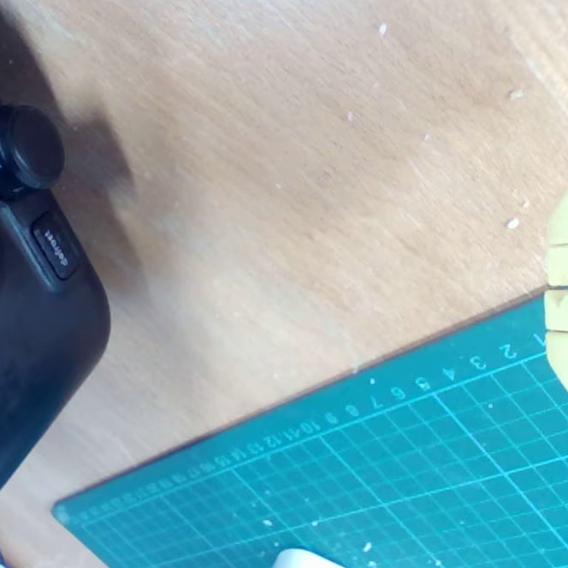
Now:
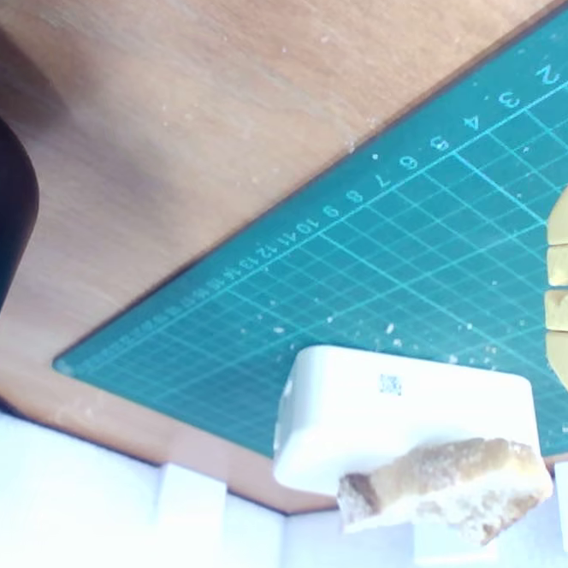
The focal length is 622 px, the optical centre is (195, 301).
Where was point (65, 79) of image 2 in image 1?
[153, 268]
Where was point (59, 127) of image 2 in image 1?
[136, 298]
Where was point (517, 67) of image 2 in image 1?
[485, 339]
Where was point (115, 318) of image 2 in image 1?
[125, 474]
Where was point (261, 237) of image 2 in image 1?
[270, 427]
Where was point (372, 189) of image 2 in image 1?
[367, 408]
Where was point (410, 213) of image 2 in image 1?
[395, 437]
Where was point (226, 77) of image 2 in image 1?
[270, 295]
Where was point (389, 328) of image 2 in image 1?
[367, 546]
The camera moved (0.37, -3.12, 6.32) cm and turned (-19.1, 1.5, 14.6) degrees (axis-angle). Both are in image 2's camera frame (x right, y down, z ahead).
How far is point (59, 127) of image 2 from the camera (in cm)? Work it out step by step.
In image 1: (136, 298)
Lens distortion: small
Without the rotation = (136, 298) rotated by (19.1, -1.5, -14.6) degrees = (90, 103)
Parallax in x = 90 - 59 = 31 px
Pixels from centre = 90 - 195 = -105 px
Depth = (focal length × move right - pixels from centre × move ahead) / parallax = (622 × 0.37 - (-105) × 6.32) / 31 = (230.14 - (-663.6)) / 31 = 893.74 / 31 = 28.8 cm
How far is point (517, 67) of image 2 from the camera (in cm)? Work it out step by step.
In image 1: (485, 339)
Lens distortion: small
Without the rotation = (485, 339) rotated by (19.1, -1.5, -14.6) degrees = (454, 53)
Parallax in x = 454 - 517 = -63 px
Pixels from centre = 454 - 195 = 259 px
Depth = (focal length × move right - pixels from centre × move ahead) / parallax = (622 × 0.37 - 259 × 6.32) / (-63) = (230.14 - 1636.88) / (-63) = -1406.74 / (-63) = 22.3 cm
